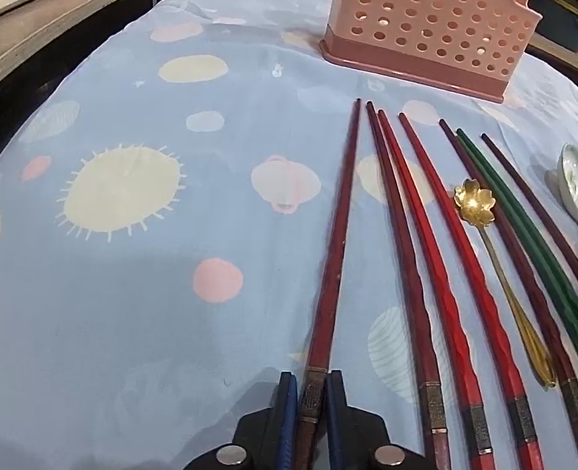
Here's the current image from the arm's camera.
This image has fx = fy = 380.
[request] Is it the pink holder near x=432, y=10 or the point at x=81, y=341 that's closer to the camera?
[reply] point at x=81, y=341
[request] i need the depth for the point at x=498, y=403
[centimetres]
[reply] 12.1
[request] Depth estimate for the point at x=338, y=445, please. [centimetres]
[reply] 7.5
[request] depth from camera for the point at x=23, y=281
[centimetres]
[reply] 13.5
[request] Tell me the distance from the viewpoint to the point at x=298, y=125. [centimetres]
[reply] 22.4
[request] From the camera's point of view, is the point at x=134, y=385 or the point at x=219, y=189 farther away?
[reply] point at x=219, y=189
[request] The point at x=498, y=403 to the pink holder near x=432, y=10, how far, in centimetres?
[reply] 28.6
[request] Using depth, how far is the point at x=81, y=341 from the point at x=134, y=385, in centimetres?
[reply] 2.9
